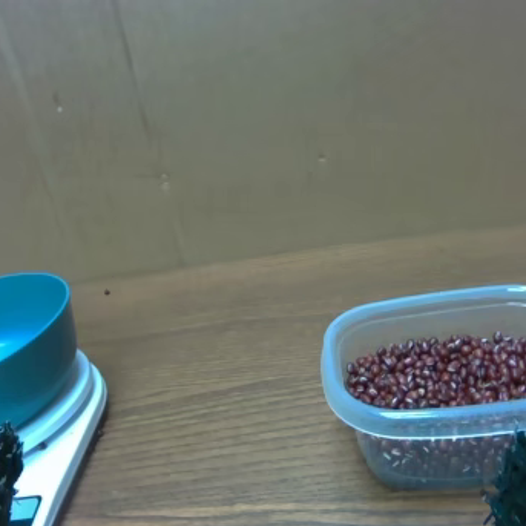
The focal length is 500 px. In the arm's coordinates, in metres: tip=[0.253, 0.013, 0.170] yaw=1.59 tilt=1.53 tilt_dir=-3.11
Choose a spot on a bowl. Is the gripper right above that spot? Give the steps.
Bowl: pixel (430, 447)
Where the gripper would land: below the image
Offset right in the image ≈ 0.062 m
Offset up in the image ≈ 0.120 m
Image right, in the arm's axes = (cos(yaw), sin(yaw)) = (cos(1.59), sin(1.59)) = (-0.019, 1.000)
Image up, in the arm's axes = (-sin(yaw), cos(yaw)) = (-1.000, -0.019)
Move = offset right × image right + offset up × image up = 0.062 × (-0.019, 1.000) + 0.120 × (-1.000, -0.019) = (-0.121, 0.060) m
Goal = tip + move = (0.253, 0.013) + (-0.121, 0.060) = (0.132, 0.073) m
Distance to move = √((-0.121)² + 0.060²) = 0.135 m
Lined up (within 0.02 m)? 0.135 ≥ 0.02, so no
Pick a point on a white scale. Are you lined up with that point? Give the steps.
White scale: pixel (55, 434)
Where the gripper would land: below the image
Offset right in the image ≈ -0.181 m
Offset up in the image ≈ 0.195 m
Image right, in the arm's axes = (cos(yaw), sin(yaw)) = (cos(1.59), sin(1.59)) = (-0.019, 1.000)
Image up, in the arm's axes = (-sin(yaw), cos(yaw)) = (-1.000, -0.019)
Move = offset right × image right + offset up × image up = -0.181 × (-0.019, 1.000) + 0.195 × (-1.000, -0.019) = (-0.192, -0.185) m
Goal = tip + move = (0.253, 0.013) + (-0.192, -0.185) = (0.061, -0.172) m
Distance to move = √((-0.192)² + (-0.185)²) = 0.267 m
Lined up (within 0.02 m)? 0.267 ≥ 0.02, so no
